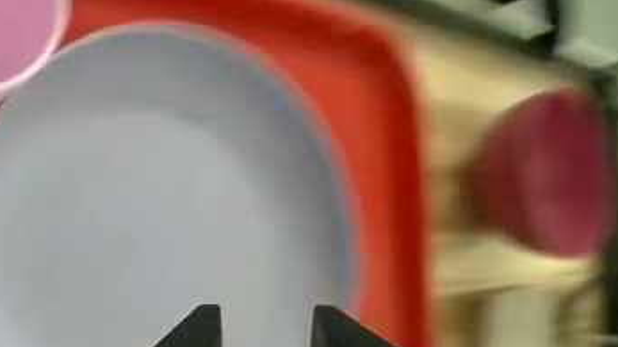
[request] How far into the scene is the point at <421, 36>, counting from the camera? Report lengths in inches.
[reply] The point at <421, 36> sits about 22 inches away.
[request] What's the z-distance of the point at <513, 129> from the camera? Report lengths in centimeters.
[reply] The point at <513, 129> sits about 51 centimeters away.
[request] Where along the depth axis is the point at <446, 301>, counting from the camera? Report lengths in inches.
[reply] Maybe 21 inches.
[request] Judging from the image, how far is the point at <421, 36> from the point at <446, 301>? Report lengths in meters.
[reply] Just about 0.24 meters.
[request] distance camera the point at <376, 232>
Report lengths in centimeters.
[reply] 47 centimeters or so.
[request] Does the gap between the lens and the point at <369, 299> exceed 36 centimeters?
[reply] yes
